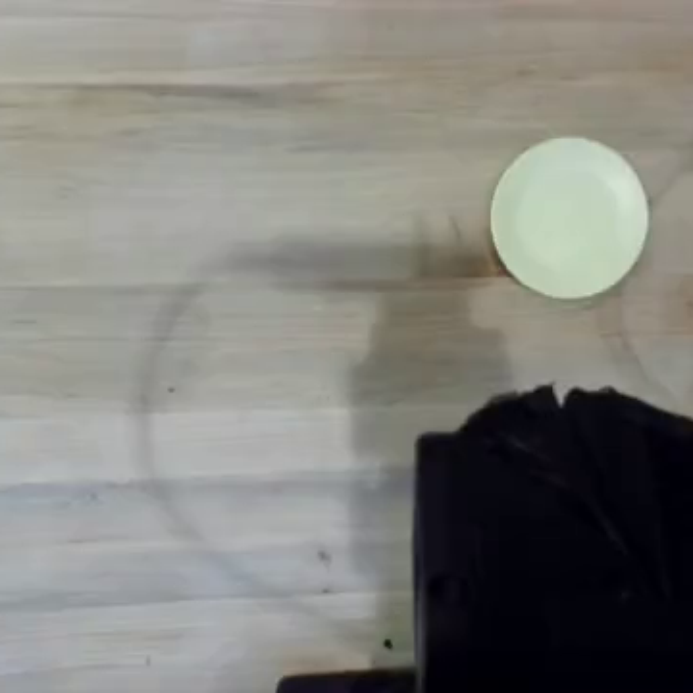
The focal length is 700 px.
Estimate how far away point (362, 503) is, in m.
0.510
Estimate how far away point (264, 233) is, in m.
0.495
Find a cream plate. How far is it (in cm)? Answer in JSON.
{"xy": [570, 208], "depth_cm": 50.7}
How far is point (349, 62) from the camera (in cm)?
49.3
